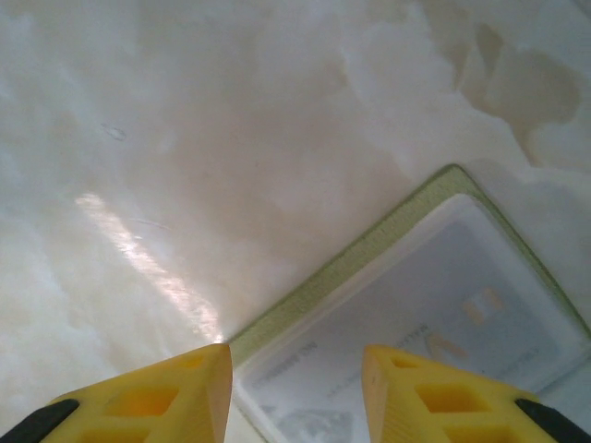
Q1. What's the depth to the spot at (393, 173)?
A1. 11.6 cm

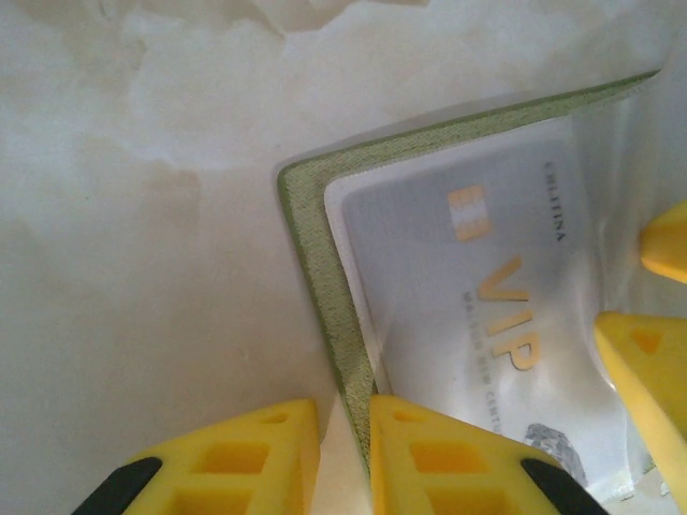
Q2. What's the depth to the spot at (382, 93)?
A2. 9.3 cm

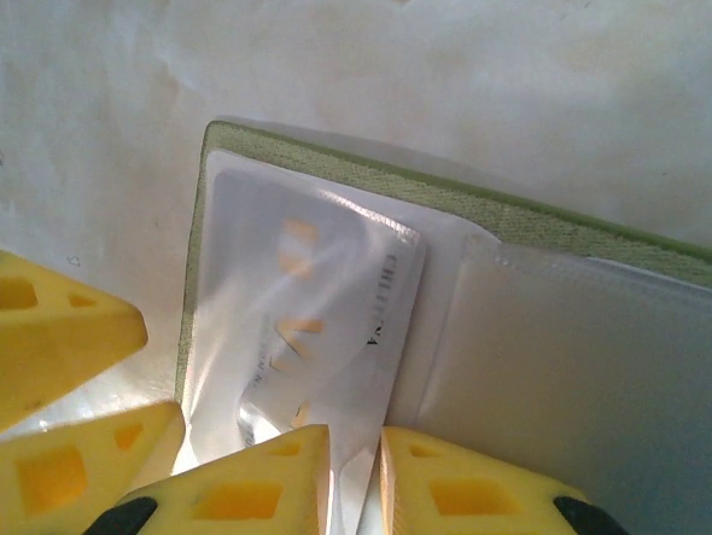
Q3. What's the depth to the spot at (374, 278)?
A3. 9.2 cm

